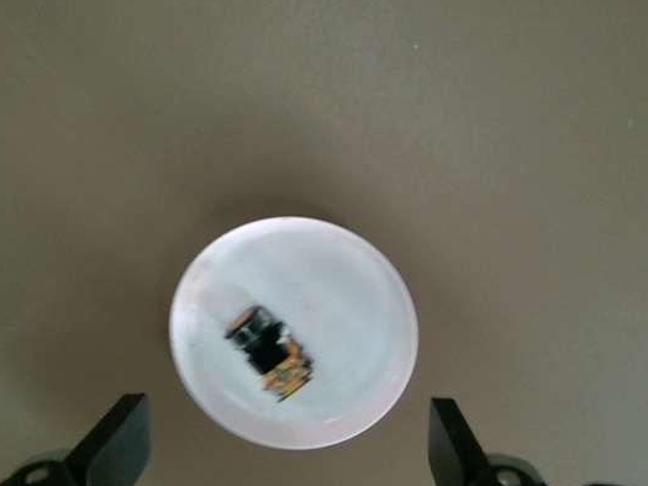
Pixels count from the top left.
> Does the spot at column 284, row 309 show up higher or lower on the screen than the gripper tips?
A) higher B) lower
A)
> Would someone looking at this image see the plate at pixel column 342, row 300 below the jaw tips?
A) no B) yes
A)
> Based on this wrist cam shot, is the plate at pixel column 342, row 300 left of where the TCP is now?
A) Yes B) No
B)
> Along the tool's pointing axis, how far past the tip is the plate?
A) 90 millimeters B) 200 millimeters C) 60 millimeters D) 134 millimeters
B)
